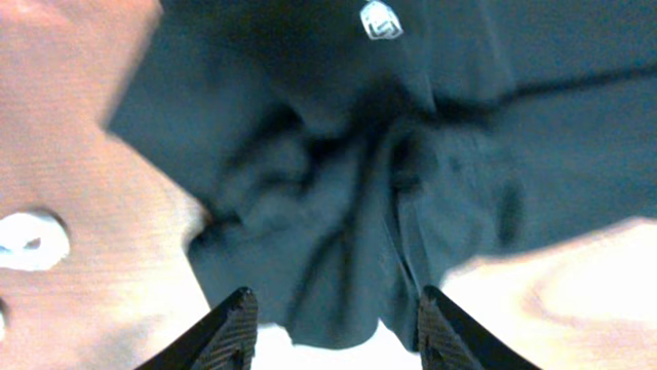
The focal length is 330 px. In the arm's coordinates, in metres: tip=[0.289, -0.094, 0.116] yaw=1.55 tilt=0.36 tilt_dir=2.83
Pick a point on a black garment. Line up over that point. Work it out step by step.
Black garment: pixel (382, 158)
Going straight down, the gripper lands at: (309, 216)
Offset right in the image ≈ 0.045 m
Offset up in the image ≈ 0.037 m
Image right, in the arm's axes = (cos(yaw), sin(yaw)) = (cos(1.55), sin(1.55)) = (0.021, 1.000)
Image up, in the arm's axes = (-sin(yaw), cos(yaw)) = (-1.000, 0.021)
Move = offset right × image right + offset up × image up = 0.045 × (0.021, 1.000) + 0.037 × (-1.000, 0.021) = (-0.036, 0.046) m
Goal = tip + move = (0.289, -0.094) + (-0.036, 0.046) = (0.253, -0.048) m
Length of the move = √((-0.036)² + 0.046²) = 0.058 m
Already lined up (within 0.02 m)? 0.058 ≥ 0.02, so no
